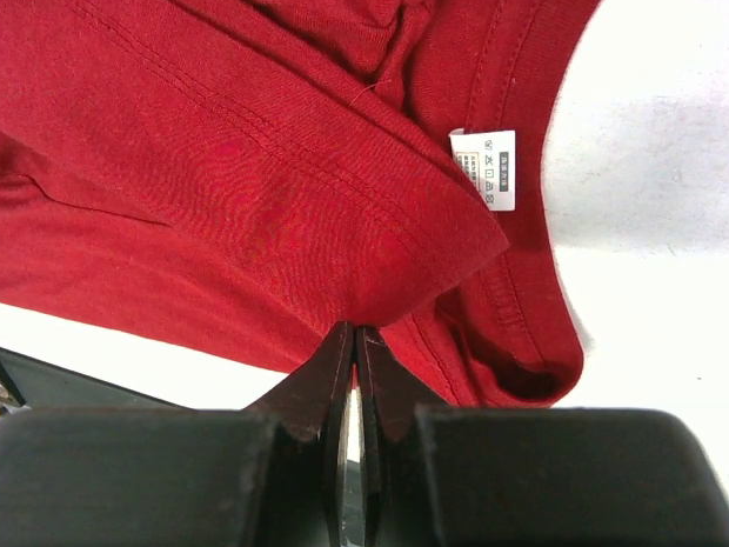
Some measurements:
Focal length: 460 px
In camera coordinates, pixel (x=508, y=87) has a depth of 13.4 cm.
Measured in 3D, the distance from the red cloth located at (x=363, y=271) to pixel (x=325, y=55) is 7.0 cm.
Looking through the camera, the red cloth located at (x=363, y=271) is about 15.6 cm away.
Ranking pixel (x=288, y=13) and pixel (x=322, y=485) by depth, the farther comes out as pixel (x=288, y=13).
